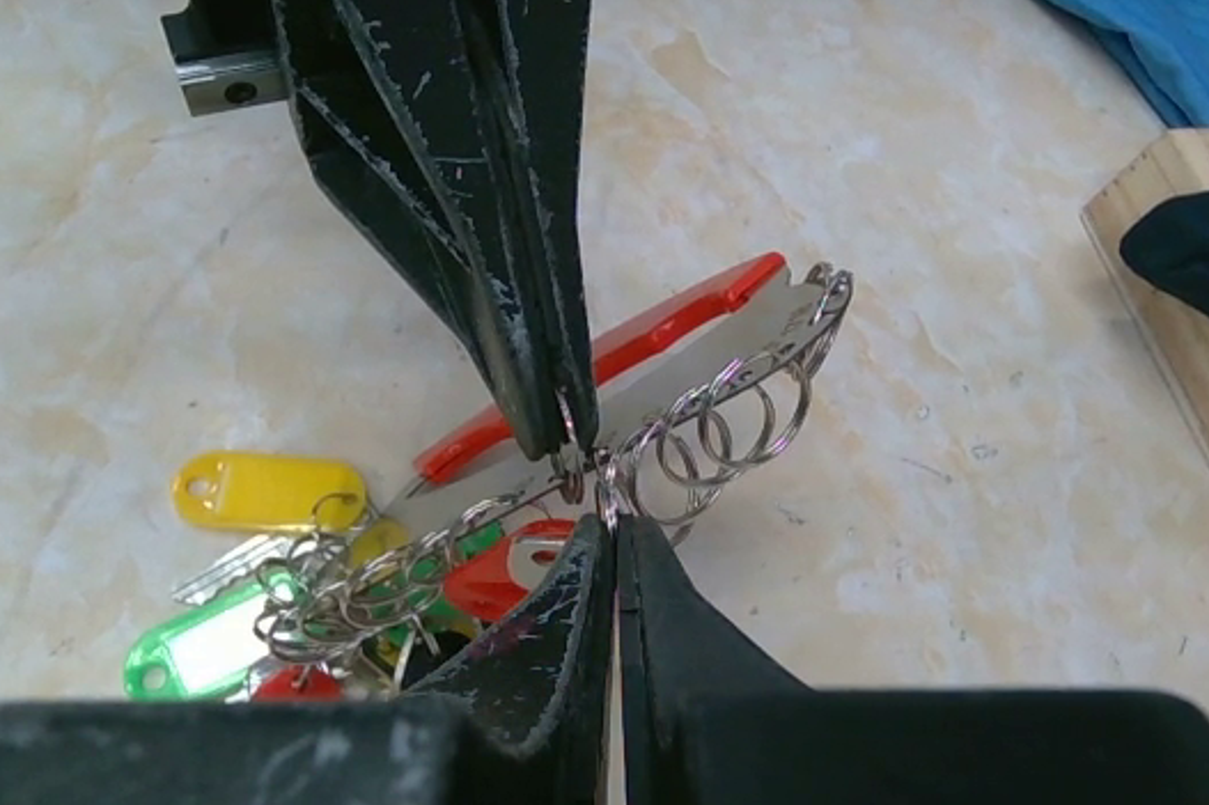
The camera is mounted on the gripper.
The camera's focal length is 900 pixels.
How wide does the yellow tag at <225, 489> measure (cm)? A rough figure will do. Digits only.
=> 2
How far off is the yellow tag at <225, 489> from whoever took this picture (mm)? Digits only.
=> 233
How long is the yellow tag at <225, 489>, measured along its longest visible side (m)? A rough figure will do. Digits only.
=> 0.05
